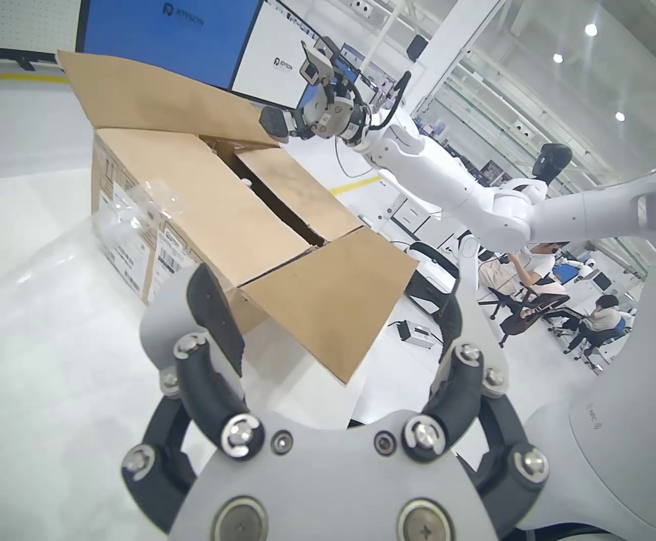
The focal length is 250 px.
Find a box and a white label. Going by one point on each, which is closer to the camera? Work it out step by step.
Box: pixel (301, 262), depth ≈ 27.7 cm
White label: pixel (171, 258), depth ≈ 23.6 cm
Depths: 23.6 < 27.7
Closer to the camera: white label
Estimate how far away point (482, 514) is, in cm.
4.6
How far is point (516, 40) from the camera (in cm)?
476.3
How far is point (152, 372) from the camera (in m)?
0.267
